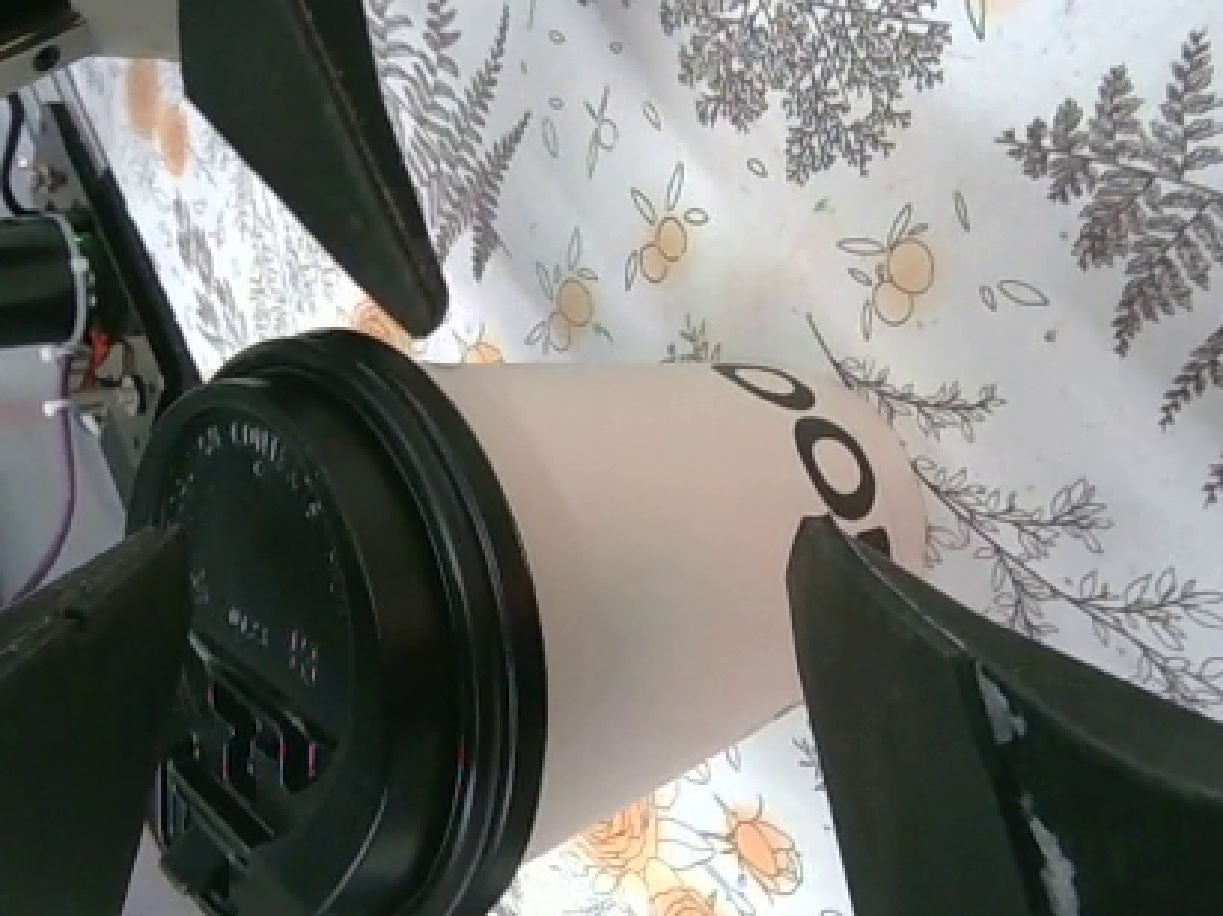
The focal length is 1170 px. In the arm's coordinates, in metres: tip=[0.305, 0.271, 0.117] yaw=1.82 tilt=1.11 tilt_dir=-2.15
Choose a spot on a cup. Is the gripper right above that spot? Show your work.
Cup: pixel (489, 611)
Where the gripper would land: (490, 552)
Offset right in the image ≈ 0.006 m
Offset up in the image ≈ -0.005 m
Image right, in the arm's axes = (cos(yaw), sin(yaw)) = (cos(1.82), sin(1.82)) = (-0.247, 0.969)
Image up, in the arm's axes = (-sin(yaw), cos(yaw)) = (-0.969, -0.247)
Move = offset right * image right + offset up * image up = 0.006 * (-0.247, 0.969) + (-0.005) * (-0.969, -0.247) = (0.003, 0.007) m
Goal = tip + move = (0.305, 0.271) + (0.003, 0.007) = (0.308, 0.278) m
Length of the move = sqrt(0.003^2 + 0.007^2) = 0.008 m
Lined up (within 0.02 m)? 0.008 < 0.02, so yes
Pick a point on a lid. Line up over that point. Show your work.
Lid: pixel (352, 774)
Where the gripper would land: (490, 552)
Offset right in the image ≈ -0.002 m
Offset up in the image ≈ -0.025 m
Image right, in the arm's axes = (cos(yaw), sin(yaw)) = (cos(1.82), sin(1.82)) = (-0.247, 0.969)
Image up, in the arm's axes = (-sin(yaw), cos(yaw)) = (-0.969, -0.247)
Move = offset right * image right + offset up * image up = -0.002 * (-0.247, 0.969) + (-0.025) * (-0.969, -0.247) = (0.025, 0.004) m
Goal = tip + move = (0.305, 0.271) + (0.025, 0.004) = (0.330, 0.275) m
Length of the move = sqrt(0.025^2 + 0.004^2) = 0.025 m
Lined up already (within 0.02 m)? 0.025 >= 0.02, so no
